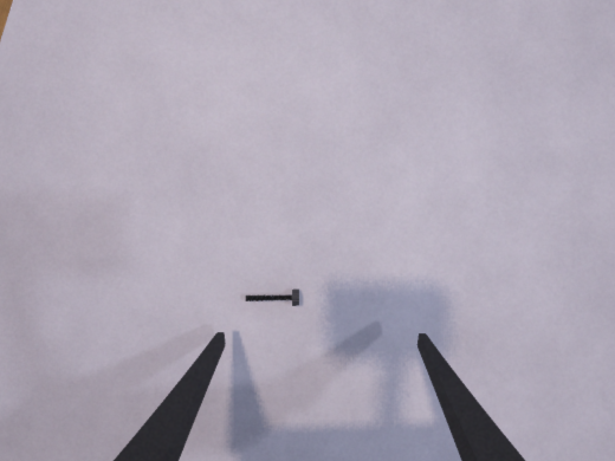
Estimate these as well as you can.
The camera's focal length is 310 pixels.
I want to know how far the bolt at 276,298 is from the camera. (in inches) -> 7.2 inches
Give me the depth of pixel 580,250. (in inches) -> 7.8 inches
which is nearer, pixel 151,144 or pixel 606,387 -> pixel 151,144
In this picture, how far from the camera is pixel 593,367? (in inches) -> 8.1 inches
Is pixel 37,151 or pixel 498,421 the nearer one? -> pixel 37,151
What's the range from the camera to pixel 358,95? (in inches) -> 7.1 inches
